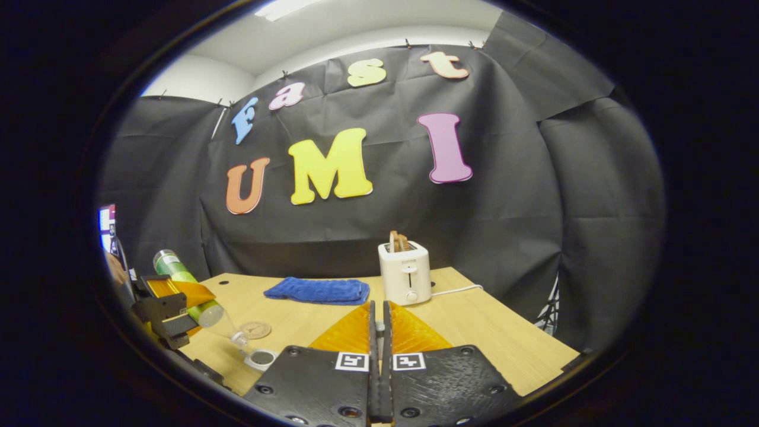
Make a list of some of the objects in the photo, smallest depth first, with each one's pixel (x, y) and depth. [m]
1. round wooden coaster: [254, 330]; 0.303 m
2. white toaster: [405, 274]; 0.435 m
3. blue towel: [346, 292]; 0.529 m
4. purple letter I: [449, 166]; 0.592 m
5. yellow letter M: [344, 158]; 0.690 m
6. orange letter U: [236, 205]; 0.736 m

